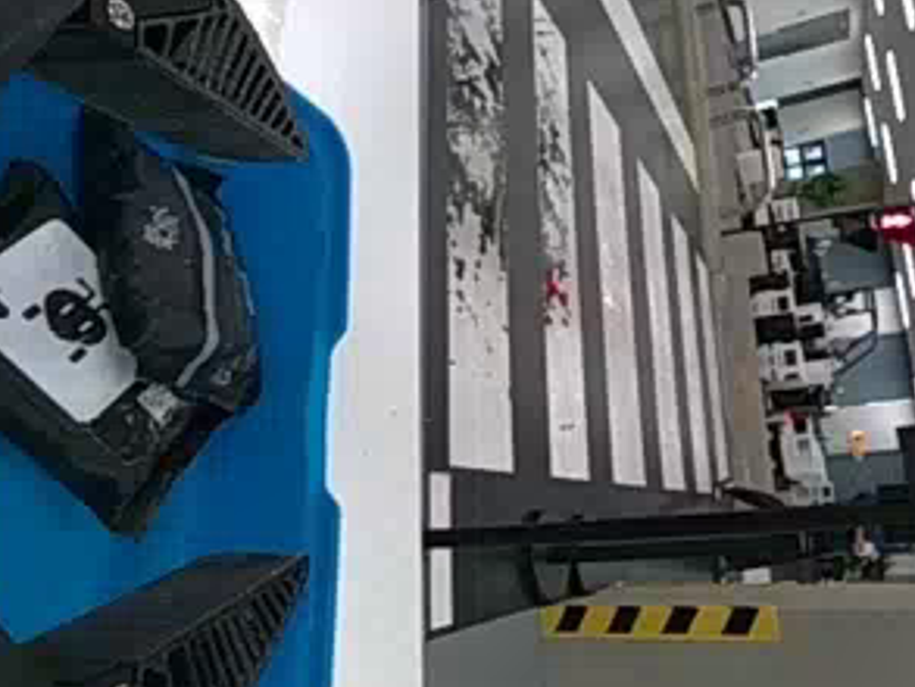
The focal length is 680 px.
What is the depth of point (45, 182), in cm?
27.5
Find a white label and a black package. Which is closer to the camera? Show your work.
White label: pixel (51, 326), depth ≈ 26.1 cm
Black package: pixel (173, 270), depth ≈ 28.9 cm
Compare the depths: 26.1 < 28.9
Closer: white label
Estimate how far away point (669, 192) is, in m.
5.189
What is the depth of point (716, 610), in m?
2.166
